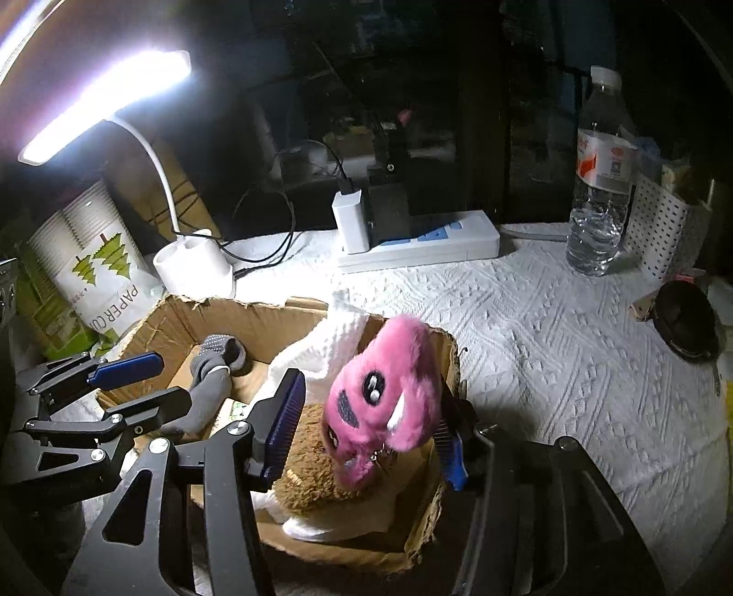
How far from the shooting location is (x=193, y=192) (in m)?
0.368

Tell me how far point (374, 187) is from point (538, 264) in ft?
0.651

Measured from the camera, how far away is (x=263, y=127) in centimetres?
30.5

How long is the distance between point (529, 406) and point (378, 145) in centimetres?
29.9

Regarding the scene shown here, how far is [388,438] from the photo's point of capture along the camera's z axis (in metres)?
0.085

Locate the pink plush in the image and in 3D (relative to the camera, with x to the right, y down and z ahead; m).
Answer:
[385,399], at (0.007, 0.032, 0.085)

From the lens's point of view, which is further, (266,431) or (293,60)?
(293,60)

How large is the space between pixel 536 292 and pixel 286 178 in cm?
33.5

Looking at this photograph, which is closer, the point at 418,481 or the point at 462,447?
the point at 462,447

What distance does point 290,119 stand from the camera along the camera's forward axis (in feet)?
0.981

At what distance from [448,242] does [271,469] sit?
0.273 metres

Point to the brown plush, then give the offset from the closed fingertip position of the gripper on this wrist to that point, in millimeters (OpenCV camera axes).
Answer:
[307, 477], offset (-27, 45, -19)

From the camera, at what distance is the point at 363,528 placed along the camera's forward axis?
0.109 m

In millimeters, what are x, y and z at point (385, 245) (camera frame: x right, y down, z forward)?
(24, -58, 301)

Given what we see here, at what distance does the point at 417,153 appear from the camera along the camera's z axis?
338 mm

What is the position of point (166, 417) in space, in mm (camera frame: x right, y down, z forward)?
(-111, 66, 120)

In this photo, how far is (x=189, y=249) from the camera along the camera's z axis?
29.3 cm

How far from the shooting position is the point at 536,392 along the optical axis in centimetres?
17.2

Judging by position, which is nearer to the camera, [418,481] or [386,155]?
[418,481]
